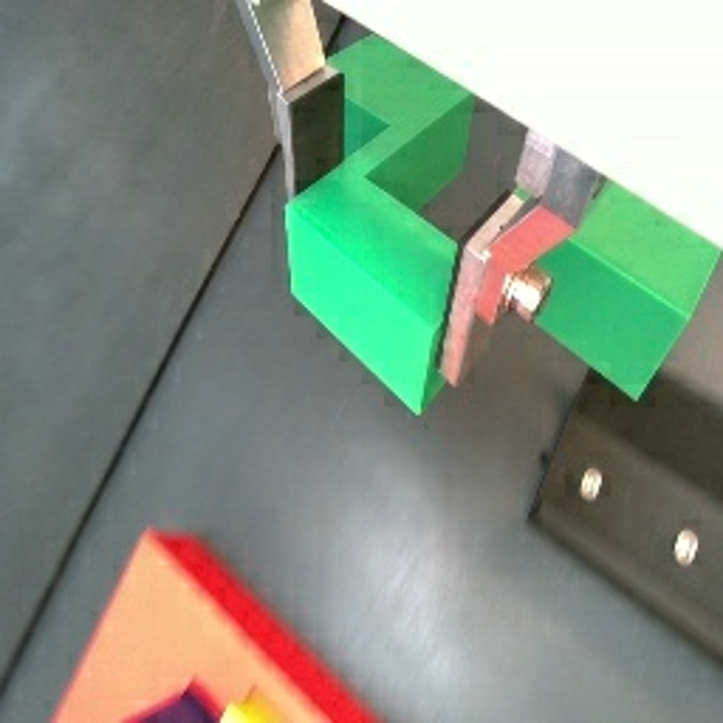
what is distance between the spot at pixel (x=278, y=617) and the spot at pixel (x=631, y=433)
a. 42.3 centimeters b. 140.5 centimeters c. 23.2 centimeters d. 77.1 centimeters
c
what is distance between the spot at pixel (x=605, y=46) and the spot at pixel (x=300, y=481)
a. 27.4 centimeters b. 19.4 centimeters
a
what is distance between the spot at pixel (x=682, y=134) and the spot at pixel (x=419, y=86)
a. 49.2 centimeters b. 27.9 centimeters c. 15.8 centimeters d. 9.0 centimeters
c
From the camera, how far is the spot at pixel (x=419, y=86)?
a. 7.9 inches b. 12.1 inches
a
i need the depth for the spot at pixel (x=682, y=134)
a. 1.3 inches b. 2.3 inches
b
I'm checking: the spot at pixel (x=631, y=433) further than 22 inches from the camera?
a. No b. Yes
a
